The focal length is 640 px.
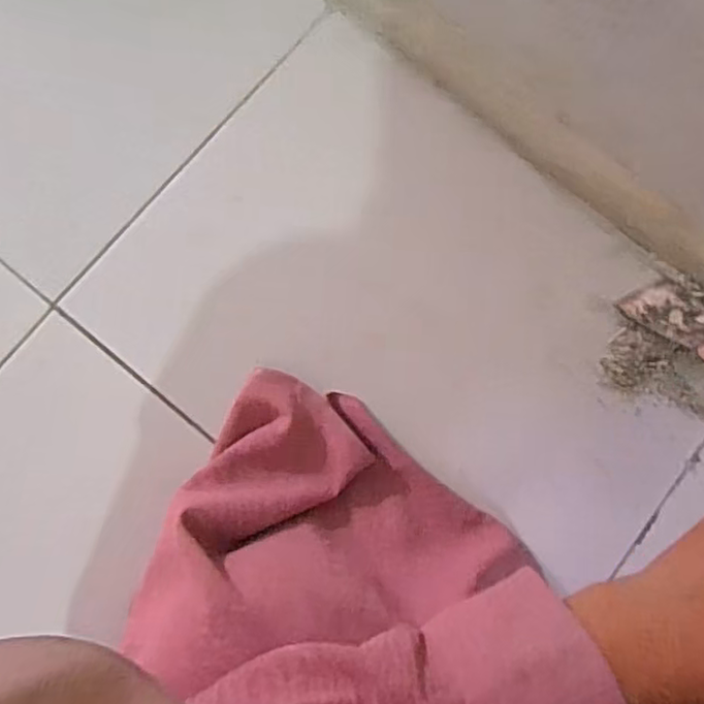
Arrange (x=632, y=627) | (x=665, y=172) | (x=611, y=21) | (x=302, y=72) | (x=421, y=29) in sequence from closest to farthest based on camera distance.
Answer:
1. (x=611, y=21)
2. (x=632, y=627)
3. (x=665, y=172)
4. (x=421, y=29)
5. (x=302, y=72)

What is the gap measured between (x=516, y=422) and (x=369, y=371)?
0.11m

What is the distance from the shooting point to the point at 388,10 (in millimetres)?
406

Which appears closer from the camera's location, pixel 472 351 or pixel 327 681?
pixel 327 681

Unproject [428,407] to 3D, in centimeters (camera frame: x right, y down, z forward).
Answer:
(5.4, 3.6, 45.4)

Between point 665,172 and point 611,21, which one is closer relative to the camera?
point 611,21

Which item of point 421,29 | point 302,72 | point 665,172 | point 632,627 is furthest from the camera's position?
point 302,72

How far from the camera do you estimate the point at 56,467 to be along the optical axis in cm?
46.9

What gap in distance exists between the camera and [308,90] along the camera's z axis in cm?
45.2

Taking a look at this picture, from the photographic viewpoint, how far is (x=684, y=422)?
1.493 ft

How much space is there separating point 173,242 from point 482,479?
10.57 inches

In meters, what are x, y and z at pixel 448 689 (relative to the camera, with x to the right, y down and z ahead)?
(0.041, 0.137, 0.292)

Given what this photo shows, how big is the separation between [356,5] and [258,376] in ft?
0.88

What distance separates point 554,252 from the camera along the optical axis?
45.1cm

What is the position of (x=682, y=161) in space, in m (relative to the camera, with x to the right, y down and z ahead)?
(0.178, -0.102, 0.327)

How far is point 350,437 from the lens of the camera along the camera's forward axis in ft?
1.40

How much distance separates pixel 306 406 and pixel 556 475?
178 millimetres

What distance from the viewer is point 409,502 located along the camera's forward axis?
444 millimetres

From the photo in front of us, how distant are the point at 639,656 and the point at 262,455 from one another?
234mm

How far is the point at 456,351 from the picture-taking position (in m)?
0.45

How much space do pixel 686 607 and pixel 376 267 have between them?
0.27 m

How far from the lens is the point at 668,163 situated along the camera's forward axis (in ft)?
1.11
